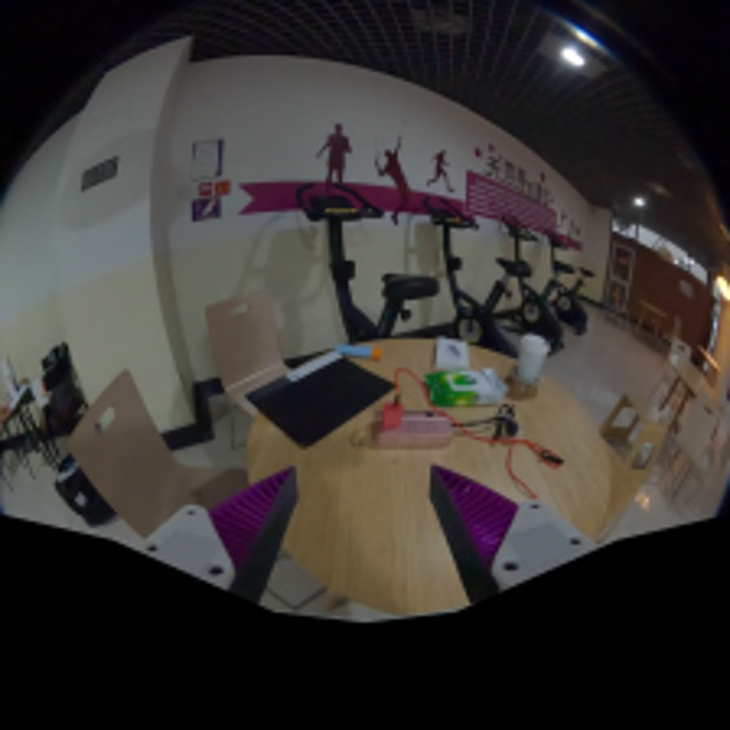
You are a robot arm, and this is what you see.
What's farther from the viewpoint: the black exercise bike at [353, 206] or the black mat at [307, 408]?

black exercise bike

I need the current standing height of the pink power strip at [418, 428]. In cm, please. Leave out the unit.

3.5

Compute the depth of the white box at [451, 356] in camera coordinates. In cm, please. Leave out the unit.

86.9

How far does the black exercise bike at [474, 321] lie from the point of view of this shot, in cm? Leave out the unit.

226.1

